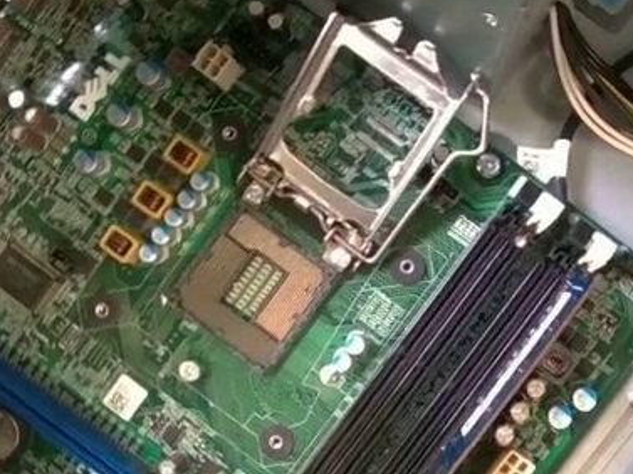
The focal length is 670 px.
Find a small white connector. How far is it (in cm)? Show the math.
Position in the image: (217, 63)
Endpoints: (200, 49), (238, 78)
Size in the image = sqrt((238 - 200)**2 + (78 - 49)**2) = 48 px
Real size ~ 1.5 cm
Distance = focal length * real size / size in the image = 670 * 1.5 / 48 = 20.9 cm
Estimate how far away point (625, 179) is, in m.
0.232
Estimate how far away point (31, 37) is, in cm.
22.5
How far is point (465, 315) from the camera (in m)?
0.220
